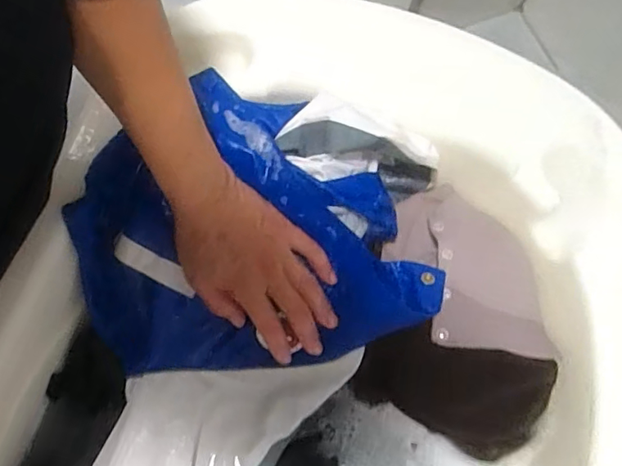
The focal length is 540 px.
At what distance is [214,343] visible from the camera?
1.587ft

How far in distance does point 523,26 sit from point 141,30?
2.183 ft

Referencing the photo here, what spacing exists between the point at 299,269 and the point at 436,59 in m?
0.265

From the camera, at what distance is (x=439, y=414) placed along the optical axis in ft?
1.602

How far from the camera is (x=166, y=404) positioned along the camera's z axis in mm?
477

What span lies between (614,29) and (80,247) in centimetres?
69.3

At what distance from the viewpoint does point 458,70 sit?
21.96 inches

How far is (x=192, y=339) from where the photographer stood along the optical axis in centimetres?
47.9

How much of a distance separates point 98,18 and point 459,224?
0.350m

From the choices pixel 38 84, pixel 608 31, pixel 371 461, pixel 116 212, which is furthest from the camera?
pixel 608 31

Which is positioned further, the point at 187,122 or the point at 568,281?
the point at 568,281

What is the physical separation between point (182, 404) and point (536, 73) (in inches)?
17.63

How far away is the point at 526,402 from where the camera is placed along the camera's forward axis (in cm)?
45.9

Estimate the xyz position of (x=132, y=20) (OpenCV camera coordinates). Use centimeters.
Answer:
(-11.1, -13.2, 32.6)

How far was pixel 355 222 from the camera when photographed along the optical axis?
48.0cm

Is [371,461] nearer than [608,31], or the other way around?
[371,461]

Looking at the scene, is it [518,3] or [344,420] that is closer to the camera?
[344,420]

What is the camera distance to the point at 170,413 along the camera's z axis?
1.563ft

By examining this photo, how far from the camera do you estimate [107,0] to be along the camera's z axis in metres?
0.310

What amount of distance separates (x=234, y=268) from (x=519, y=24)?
62.9cm

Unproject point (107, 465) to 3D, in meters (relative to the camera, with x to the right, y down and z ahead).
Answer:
(-0.174, 0.200, 0.453)

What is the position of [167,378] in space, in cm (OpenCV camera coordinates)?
(-12.9, 13.1, 48.0)

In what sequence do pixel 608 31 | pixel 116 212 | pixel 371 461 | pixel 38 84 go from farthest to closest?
1. pixel 608 31
2. pixel 371 461
3. pixel 116 212
4. pixel 38 84
